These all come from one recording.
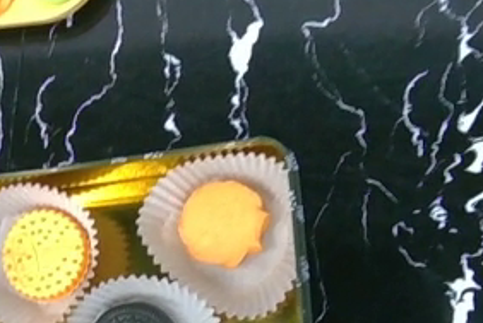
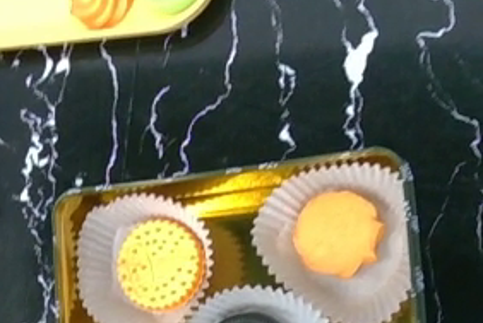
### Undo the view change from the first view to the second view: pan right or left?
right

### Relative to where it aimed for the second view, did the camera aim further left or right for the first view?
right

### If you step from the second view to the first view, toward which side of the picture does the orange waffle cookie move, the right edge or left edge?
left edge

